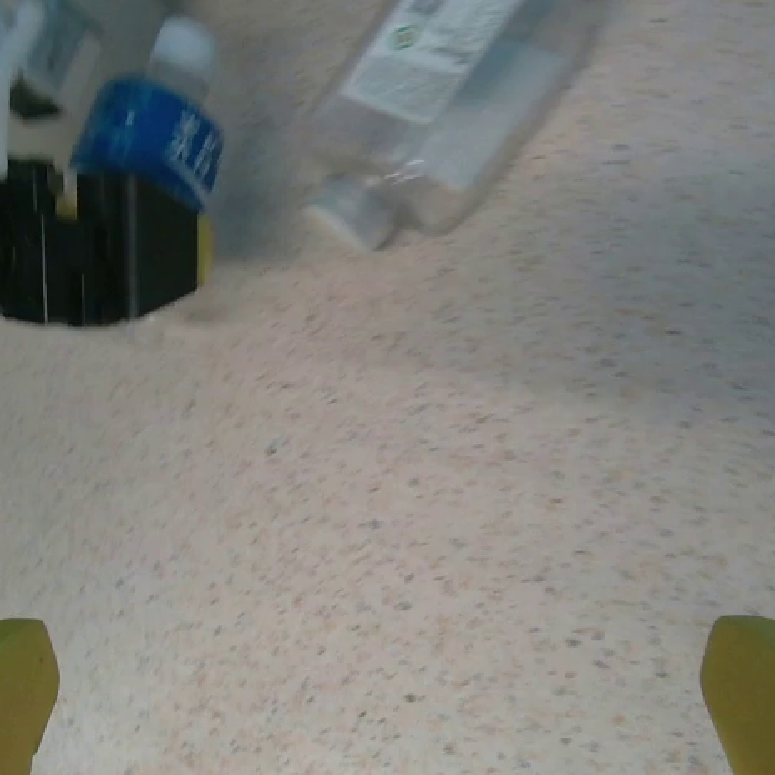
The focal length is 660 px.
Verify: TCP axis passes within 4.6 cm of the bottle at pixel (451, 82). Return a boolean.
False

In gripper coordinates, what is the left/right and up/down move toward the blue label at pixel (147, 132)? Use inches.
4.0 in left / 2.1 in up

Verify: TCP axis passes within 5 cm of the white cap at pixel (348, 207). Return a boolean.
True

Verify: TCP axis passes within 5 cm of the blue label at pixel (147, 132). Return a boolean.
False

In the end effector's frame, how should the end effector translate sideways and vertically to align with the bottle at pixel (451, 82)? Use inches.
1.4 in right / 2.9 in up

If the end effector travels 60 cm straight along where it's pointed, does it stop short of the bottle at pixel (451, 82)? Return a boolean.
False

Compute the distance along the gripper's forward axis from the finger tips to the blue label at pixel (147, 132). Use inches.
Roughly 9.8 in

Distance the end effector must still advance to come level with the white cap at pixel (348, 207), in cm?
Roughly 25.1 cm

